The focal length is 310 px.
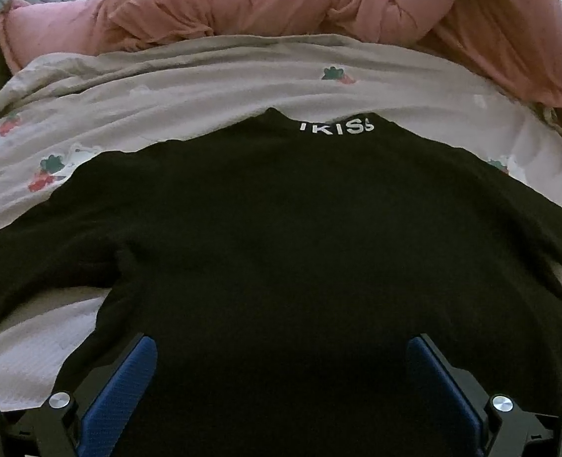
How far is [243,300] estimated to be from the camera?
0.620 feet

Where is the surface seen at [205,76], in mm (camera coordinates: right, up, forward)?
(-117, 243, 433)

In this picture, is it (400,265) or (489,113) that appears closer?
(400,265)

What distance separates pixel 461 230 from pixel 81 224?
33.6cm

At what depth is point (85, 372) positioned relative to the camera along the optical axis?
0.437ft

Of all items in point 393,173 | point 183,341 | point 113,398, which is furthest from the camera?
point 393,173

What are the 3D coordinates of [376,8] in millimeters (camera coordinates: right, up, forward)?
(177, 416, 444)

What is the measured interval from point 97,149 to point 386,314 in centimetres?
35.5

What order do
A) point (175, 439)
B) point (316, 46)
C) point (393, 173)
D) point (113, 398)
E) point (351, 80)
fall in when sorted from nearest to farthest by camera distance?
point (113, 398) → point (175, 439) → point (393, 173) → point (351, 80) → point (316, 46)

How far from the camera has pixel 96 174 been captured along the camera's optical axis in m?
0.255

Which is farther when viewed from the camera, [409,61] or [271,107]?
[409,61]

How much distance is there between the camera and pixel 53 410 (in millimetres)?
54

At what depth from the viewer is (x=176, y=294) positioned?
0.619ft

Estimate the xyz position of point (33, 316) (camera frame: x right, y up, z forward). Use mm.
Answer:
(-185, -61, 166)

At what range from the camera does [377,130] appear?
343 mm

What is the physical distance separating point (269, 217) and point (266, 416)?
0.467ft

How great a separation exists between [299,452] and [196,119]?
0.355 m

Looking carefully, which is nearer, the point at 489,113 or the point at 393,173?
the point at 393,173

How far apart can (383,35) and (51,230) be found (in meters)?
0.605

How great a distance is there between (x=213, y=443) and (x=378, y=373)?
9.9cm

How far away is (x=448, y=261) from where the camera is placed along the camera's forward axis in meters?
0.219

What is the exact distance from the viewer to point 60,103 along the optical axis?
1.306 feet

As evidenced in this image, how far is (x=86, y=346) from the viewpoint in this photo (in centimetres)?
14.4
